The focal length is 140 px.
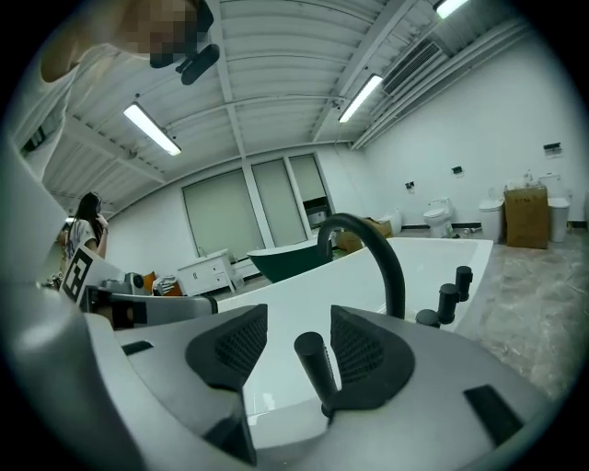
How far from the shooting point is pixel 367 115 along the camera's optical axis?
96.55 inches

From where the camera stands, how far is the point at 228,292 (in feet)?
8.120

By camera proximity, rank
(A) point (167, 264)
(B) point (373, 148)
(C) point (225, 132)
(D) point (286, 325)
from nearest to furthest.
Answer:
(D) point (286, 325) → (C) point (225, 132) → (A) point (167, 264) → (B) point (373, 148)

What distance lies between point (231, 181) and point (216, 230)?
3.979ft

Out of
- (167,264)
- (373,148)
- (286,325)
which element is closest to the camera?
(286,325)

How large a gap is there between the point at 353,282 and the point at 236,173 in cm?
336.9

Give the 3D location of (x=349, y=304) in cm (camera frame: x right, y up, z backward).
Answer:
(35.1, -45.4, -83.2)

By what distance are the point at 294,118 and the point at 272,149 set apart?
0.855 meters

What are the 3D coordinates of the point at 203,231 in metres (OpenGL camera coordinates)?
(-2.173, 0.091, -2.945)

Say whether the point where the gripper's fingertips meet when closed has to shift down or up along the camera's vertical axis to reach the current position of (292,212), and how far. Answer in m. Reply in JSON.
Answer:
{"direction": "up", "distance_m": 0.619}

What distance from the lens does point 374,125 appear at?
2381 millimetres

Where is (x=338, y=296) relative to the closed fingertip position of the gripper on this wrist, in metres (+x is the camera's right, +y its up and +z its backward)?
(0.277, -0.341, -0.723)

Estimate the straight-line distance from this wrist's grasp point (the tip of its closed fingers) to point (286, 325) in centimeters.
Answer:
78.6

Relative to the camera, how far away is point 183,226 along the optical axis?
9.020ft

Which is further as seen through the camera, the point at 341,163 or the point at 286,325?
the point at 341,163

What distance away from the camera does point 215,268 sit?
2.392m

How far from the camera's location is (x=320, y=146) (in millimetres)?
3331

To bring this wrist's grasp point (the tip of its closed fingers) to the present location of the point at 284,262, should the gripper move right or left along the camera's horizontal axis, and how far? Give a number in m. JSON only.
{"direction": "left", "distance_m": 0.136}

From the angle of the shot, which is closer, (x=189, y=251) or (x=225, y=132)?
(x=225, y=132)

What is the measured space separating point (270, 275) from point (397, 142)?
12.741 feet

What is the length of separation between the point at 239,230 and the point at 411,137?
4374 mm

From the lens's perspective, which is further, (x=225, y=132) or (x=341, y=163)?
(x=341, y=163)

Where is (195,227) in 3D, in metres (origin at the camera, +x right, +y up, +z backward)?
(-2.385, 0.179, -2.898)

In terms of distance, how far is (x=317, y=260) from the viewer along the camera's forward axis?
1.928 meters

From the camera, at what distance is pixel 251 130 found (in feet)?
7.521

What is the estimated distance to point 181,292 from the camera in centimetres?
265.5

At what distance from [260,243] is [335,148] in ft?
10.599
